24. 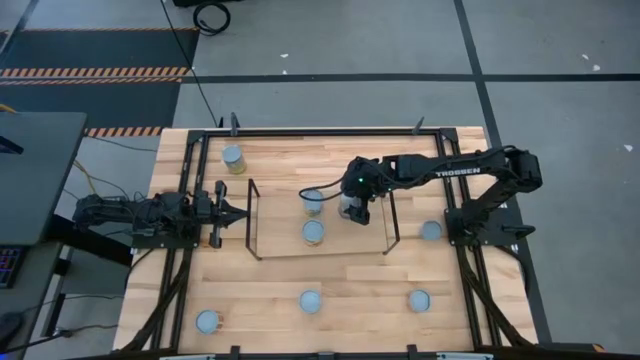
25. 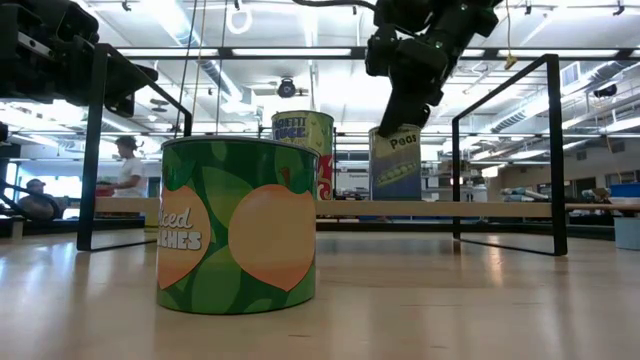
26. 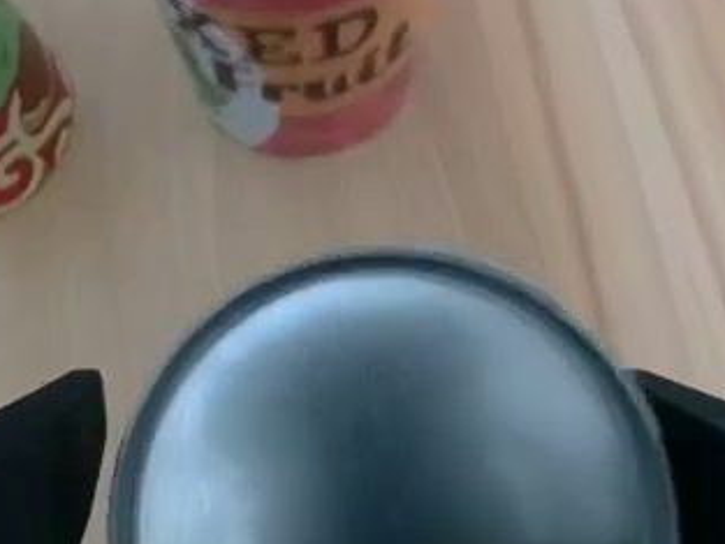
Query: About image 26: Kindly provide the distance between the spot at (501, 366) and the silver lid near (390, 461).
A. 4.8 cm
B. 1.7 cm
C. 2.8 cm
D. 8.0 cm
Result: B. 1.7 cm
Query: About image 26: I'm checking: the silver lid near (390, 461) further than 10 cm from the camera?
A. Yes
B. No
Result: B. No
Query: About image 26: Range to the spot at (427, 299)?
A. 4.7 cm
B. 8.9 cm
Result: B. 8.9 cm
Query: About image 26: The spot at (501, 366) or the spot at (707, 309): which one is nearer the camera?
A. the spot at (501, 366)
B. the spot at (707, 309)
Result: A. the spot at (501, 366)
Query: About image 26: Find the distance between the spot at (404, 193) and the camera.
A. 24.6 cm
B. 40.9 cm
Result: A. 24.6 cm
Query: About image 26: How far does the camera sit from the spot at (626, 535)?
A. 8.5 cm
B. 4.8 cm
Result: A. 8.5 cm
